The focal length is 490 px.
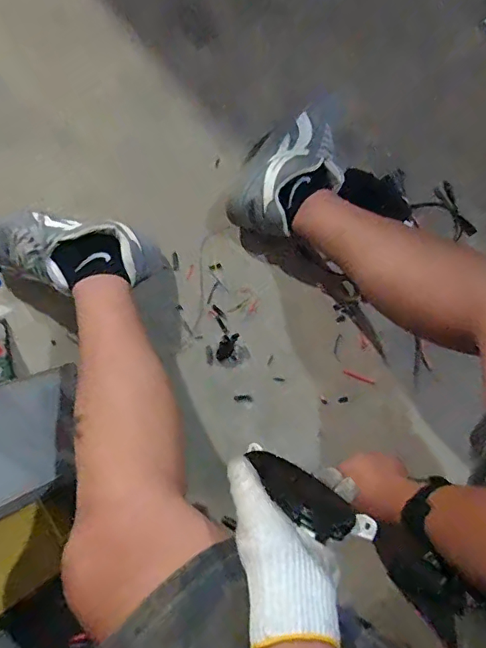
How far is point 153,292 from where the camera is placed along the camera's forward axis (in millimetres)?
770

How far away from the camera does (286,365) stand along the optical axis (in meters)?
0.754

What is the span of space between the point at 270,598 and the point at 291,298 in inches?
19.24

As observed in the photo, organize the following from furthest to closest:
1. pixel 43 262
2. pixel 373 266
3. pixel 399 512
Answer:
pixel 43 262
pixel 373 266
pixel 399 512

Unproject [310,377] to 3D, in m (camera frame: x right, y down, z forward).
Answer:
(0.104, 0.082, 0.751)

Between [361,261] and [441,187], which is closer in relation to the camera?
[361,261]

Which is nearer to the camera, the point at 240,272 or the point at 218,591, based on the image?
the point at 218,591

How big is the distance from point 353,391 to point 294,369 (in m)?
0.095

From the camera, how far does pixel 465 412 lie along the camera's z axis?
2.369 feet

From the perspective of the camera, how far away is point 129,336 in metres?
0.621

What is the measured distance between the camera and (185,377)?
2.445 feet

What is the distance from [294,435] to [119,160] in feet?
1.796

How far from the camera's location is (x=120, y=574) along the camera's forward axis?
40.9cm

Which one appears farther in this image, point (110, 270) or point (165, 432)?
point (110, 270)

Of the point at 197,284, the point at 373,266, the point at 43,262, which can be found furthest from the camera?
the point at 197,284

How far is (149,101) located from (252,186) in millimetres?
319

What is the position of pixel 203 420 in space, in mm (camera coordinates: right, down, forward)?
(-59, 144, 732)

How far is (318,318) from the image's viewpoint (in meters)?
0.775

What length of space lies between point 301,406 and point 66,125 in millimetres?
647

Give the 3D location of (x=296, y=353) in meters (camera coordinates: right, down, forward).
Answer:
(0.082, 0.045, 0.759)

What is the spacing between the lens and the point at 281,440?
2.376ft

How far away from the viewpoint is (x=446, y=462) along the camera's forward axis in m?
0.704

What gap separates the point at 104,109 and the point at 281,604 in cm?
85.0
